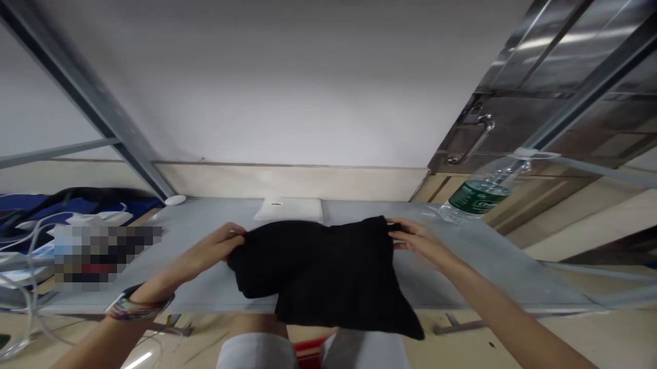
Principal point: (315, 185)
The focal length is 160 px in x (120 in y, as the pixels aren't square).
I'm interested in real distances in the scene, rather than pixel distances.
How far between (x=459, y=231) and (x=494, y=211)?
2.116ft

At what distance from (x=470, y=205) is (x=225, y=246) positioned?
2.120 feet

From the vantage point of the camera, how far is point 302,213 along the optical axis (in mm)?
527

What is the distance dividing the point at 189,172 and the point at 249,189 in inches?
8.11

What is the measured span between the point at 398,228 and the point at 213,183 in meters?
0.61

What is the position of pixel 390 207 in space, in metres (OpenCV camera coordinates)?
(0.285, 0.113, 0.613)

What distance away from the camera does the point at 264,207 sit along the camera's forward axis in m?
0.56

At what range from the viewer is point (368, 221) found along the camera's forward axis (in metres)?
0.40

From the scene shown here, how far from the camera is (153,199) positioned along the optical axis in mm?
596

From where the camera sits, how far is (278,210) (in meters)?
0.53

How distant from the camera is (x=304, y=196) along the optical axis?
622 mm

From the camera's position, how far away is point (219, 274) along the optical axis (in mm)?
333

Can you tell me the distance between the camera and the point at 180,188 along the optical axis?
1.908ft

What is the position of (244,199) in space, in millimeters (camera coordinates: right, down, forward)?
(-272, 71, 618)

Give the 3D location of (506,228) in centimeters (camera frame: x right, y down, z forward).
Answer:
(120.4, 36.1, 101.9)

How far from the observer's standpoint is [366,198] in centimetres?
64.3

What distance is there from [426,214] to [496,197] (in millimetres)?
195
